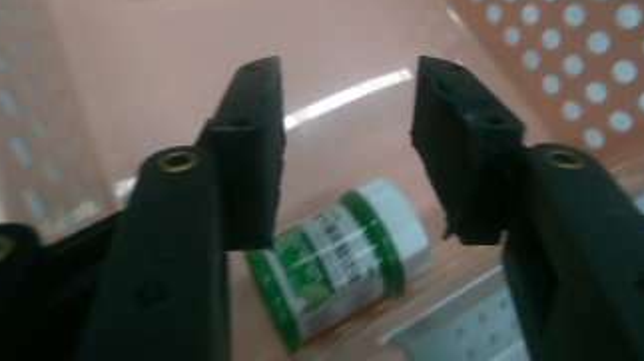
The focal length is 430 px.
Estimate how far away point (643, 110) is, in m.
0.167
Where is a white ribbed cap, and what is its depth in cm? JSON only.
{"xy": [381, 194], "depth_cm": 14.9}
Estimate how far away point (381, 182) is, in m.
0.154
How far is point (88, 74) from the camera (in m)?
0.193
